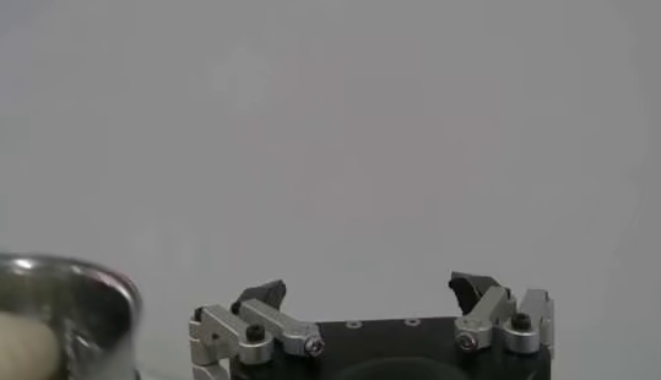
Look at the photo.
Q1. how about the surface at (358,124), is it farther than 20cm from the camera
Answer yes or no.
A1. Yes.

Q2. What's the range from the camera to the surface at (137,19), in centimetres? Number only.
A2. 52.3

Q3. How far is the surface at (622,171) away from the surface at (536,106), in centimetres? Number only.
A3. 9.7

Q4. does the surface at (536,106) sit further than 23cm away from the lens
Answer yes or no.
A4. Yes.

